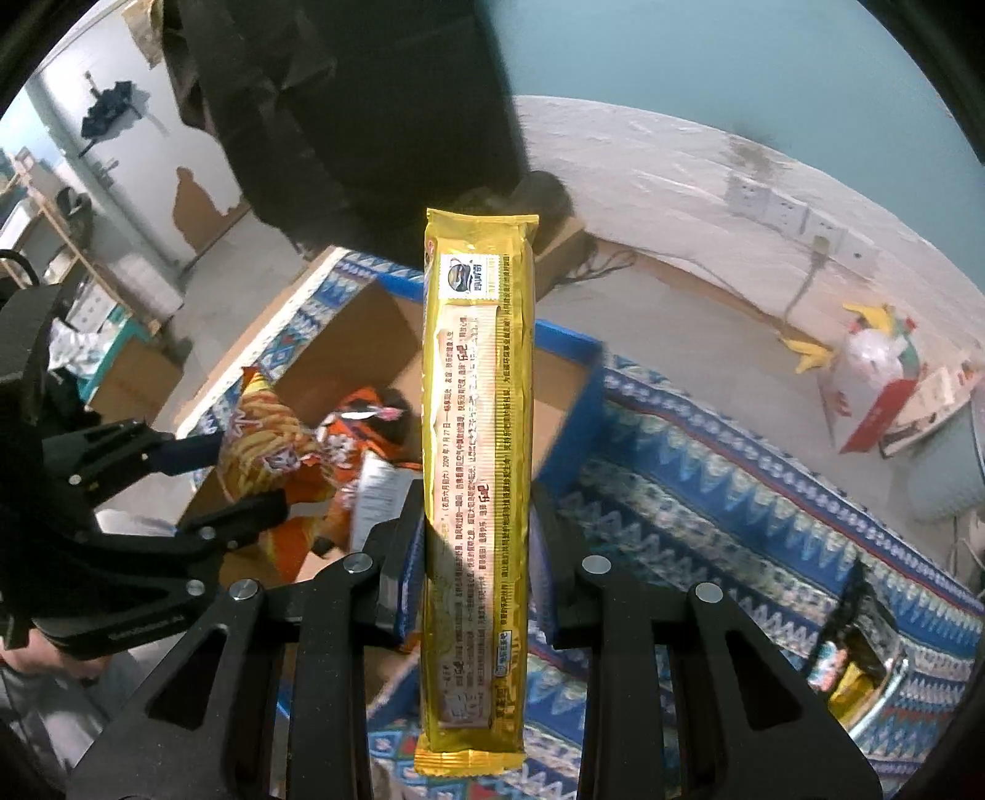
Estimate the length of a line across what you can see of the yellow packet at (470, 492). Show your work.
Physical size ≈ 2.7 cm
Edges: (424, 492), (530, 494)
Apparent size = √((530 − 424)² + (494 − 492)²) = 106 px
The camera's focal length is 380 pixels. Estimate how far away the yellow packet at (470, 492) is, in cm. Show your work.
Depth = focal length × physical size / apparent size = 380 × 2.7 / 106 = 9.7 cm
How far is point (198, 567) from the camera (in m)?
0.12
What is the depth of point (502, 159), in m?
0.75
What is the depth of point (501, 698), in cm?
8.9
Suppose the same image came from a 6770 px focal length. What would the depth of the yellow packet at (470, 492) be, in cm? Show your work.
Depth = focal length × physical size / apparent size = 6770 × 2.7 / 106 = 172.4 cm
